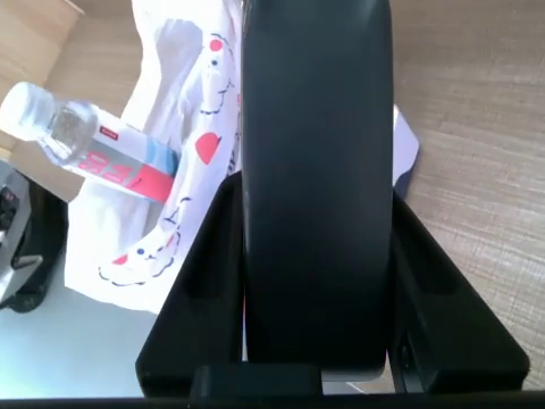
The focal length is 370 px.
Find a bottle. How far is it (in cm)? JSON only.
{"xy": [91, 143], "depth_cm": 28.2}
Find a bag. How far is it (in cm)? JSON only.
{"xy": [192, 73], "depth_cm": 44.0}
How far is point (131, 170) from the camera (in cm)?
31.4
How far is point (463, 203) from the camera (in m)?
0.267
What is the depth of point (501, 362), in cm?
6.6
